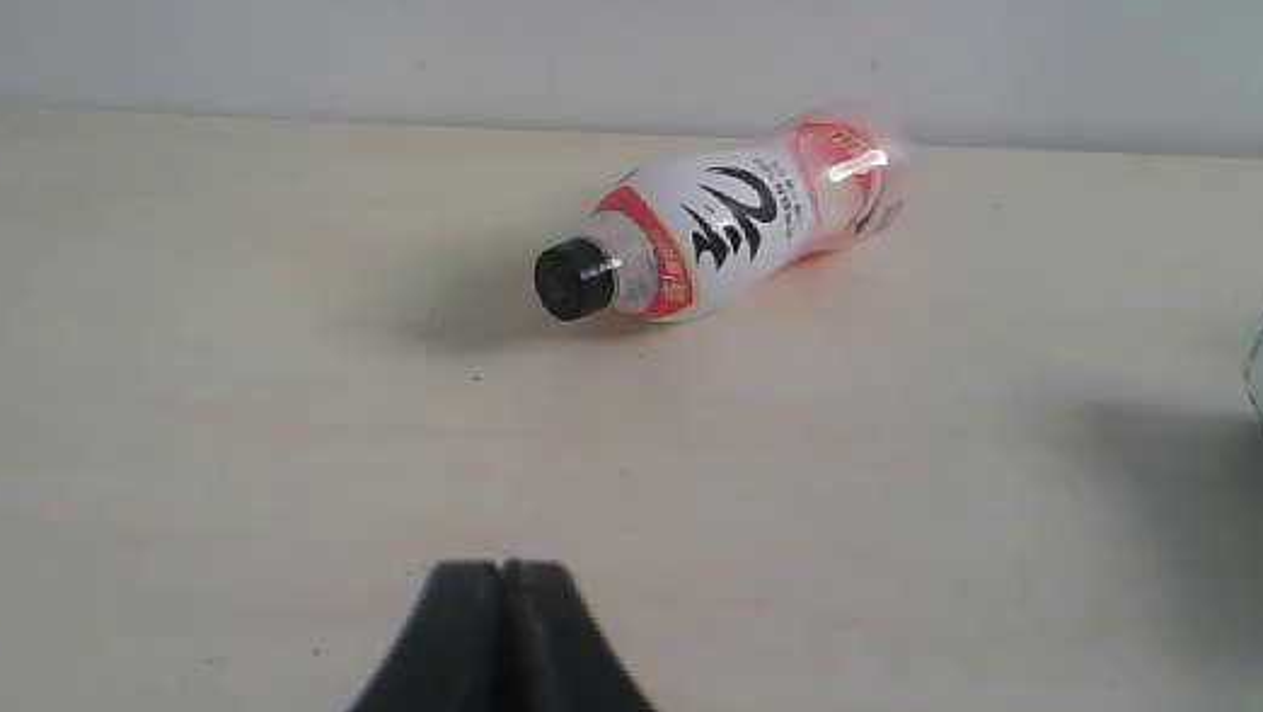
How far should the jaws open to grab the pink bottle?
58 millimeters or so.
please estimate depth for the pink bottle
About 473 millimeters.
